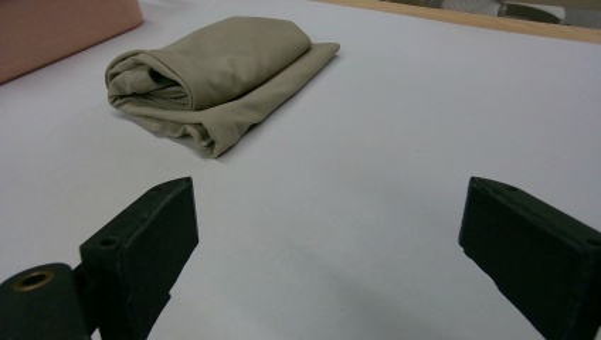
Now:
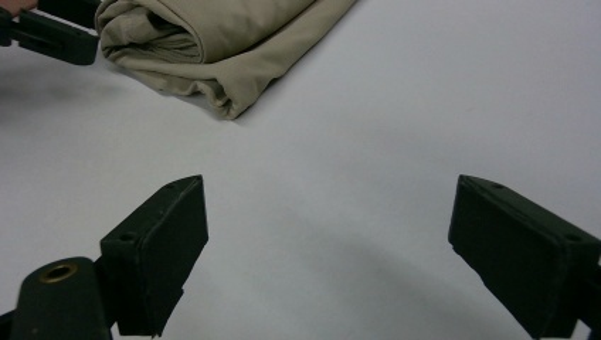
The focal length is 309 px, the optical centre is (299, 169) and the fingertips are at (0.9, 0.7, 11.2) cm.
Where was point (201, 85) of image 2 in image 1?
[190, 128]
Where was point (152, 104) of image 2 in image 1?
[147, 144]
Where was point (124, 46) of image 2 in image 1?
[127, 95]
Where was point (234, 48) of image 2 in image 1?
[220, 98]
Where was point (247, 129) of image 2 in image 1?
[228, 166]
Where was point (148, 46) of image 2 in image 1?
[148, 95]
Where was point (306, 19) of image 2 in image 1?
[284, 76]
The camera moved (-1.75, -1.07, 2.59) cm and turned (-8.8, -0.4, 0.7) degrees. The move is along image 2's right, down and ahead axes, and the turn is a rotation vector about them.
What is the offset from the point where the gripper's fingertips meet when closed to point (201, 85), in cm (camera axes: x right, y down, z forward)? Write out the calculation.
Same point in image 1: (190, 128)
Lens distortion: small
Without the rotation = (190, 128) rotated by (8.8, 0.4, -0.7) degrees = (188, 80)
Shift in x = 188 − 201 = -13 px
Pixels from centre = 188 − 299 = -111 px
Depth = (focal length × move right − pixels from centre × move ahead) / shift = (309 × (-1.75) − (-111) × 2.59) / (-13) = (-540.75 − (-287.49)) / (-13) = -253.26 / (-13) = 19.5 cm
Right of the camera = (x − centre x) × depth / focal length = (201 − 299) × 19.5 / 309 = -6.2 cm
Down from the camera = (y − centre y) × depth / focal length = (85 − 169) × 19.5 / 309 = -5.3 cm
Offset = (right, down, depth) − fingertips = (-6.2, -5.3, 19.5) − (0.9, 0.7, 11.2) = (-7.1, -6.0, 8.3) cm
If I closed now, would that point be between the fingertips? no
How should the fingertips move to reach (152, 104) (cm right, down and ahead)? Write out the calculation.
Same point in image 1: (147, 144)
Lens distortion: small
Without the rotation = (147, 144) rotated by (8.8, 0.4, -0.7) degrees = (145, 97)
Shift in x = 145 − 152 = -7 px, too small to triangulate
Depth ≈ 20.9 cm
Right of the camera ≈ -10.1 cm
Down from the camera ≈ -4.5 cm
Offset = (right, down, depth) − fingertips = (-10.1, -4.5, 20.9) − (0.9, 0.7, 11.2) = (-11.0, -5.2, 9.7) cm
If I closed now, would that point be between the fingertips? no
